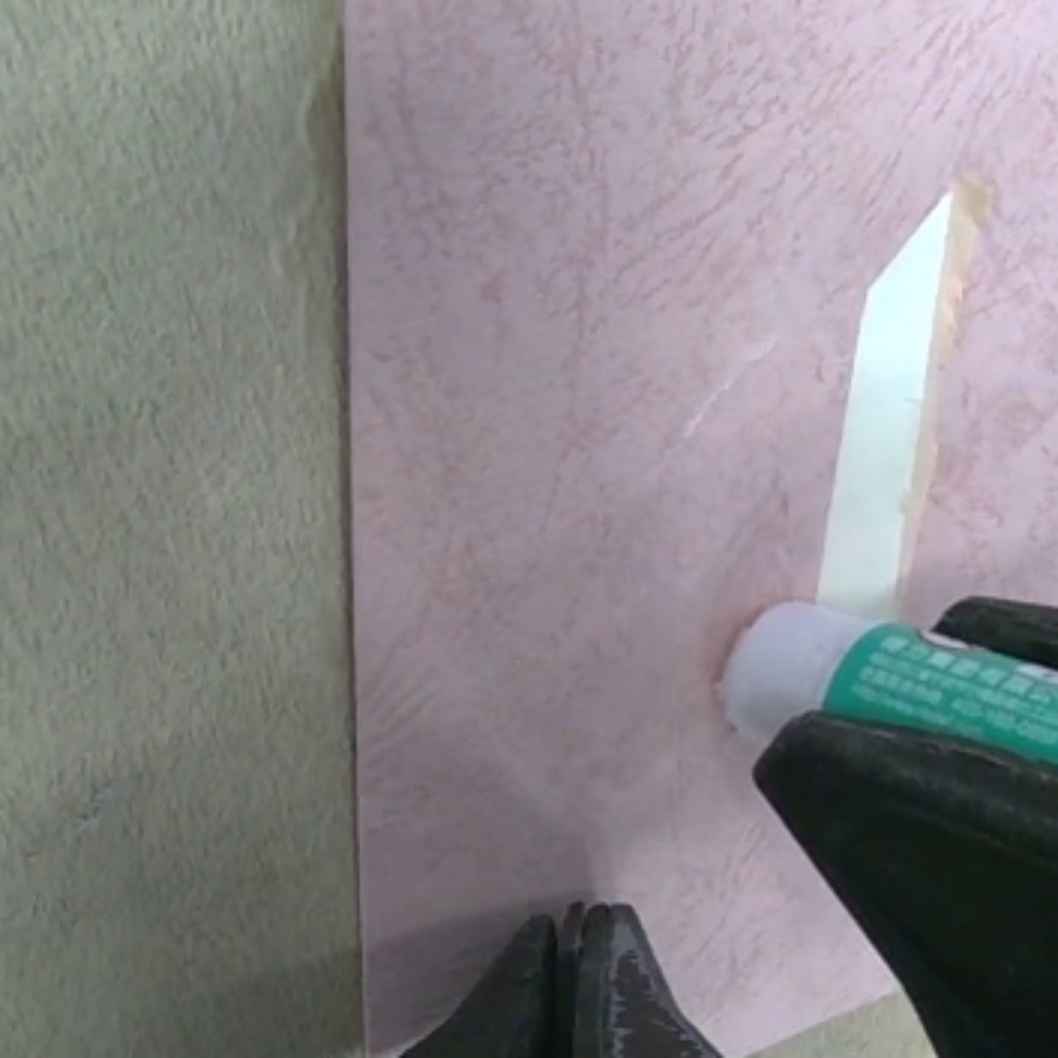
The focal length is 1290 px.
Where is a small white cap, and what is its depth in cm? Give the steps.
Location: (792, 648)
Edges: (737, 729), (826, 608)
Span in the image = sqrt((826 - 737)^2 + (729 - 608)^2) = 150 px
Physical span ≈ 1.7 cm
Distance from the camera = focal length * physical span / span in the image = 1290 * 1.7 / 150 = 14.6 cm
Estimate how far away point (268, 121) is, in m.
0.101
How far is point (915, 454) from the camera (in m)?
0.159
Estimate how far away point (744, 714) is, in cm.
14.9
